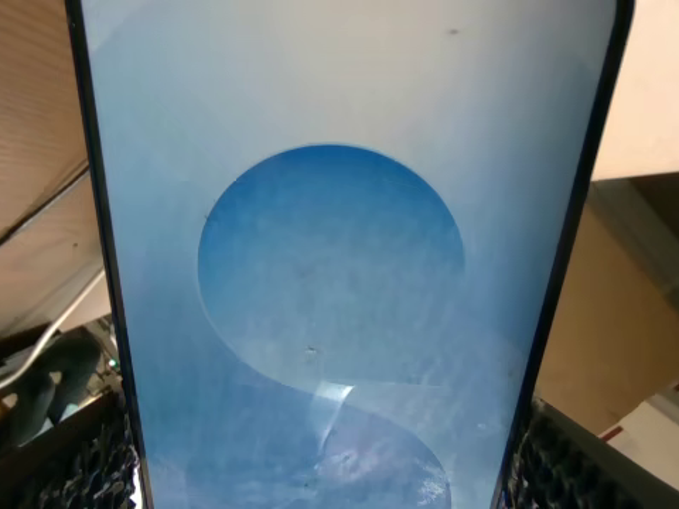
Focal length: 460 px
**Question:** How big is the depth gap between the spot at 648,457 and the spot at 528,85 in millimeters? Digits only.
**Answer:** 2317

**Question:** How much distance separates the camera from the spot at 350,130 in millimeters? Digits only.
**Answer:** 66

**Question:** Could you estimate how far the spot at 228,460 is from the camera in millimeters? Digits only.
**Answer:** 86

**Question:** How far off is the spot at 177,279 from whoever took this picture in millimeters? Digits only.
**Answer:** 74

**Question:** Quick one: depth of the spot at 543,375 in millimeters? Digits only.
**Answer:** 879

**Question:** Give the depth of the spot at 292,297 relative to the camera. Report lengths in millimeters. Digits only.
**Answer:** 75

